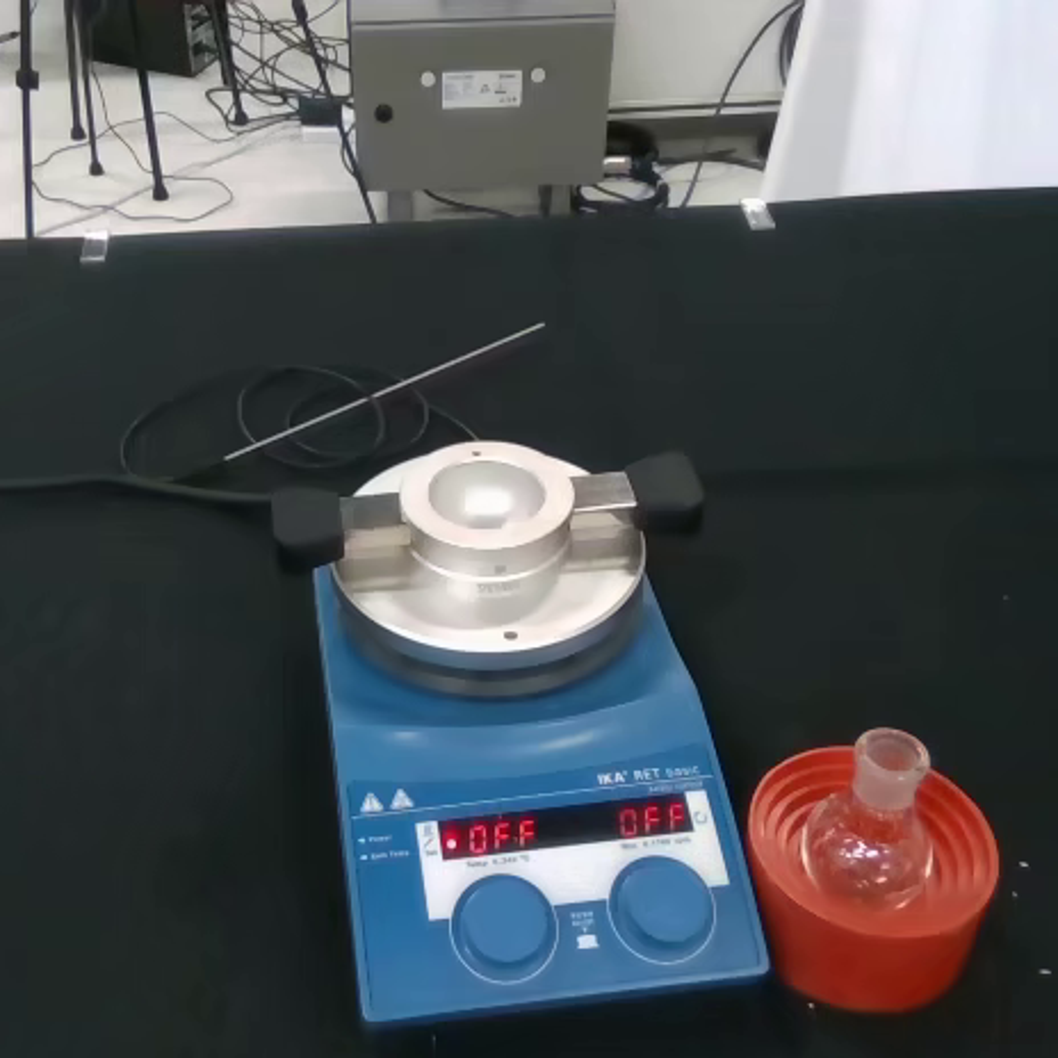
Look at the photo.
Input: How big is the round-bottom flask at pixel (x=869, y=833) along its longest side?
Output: 7.0 centimeters
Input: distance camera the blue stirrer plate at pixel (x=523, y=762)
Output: 57.5 centimeters
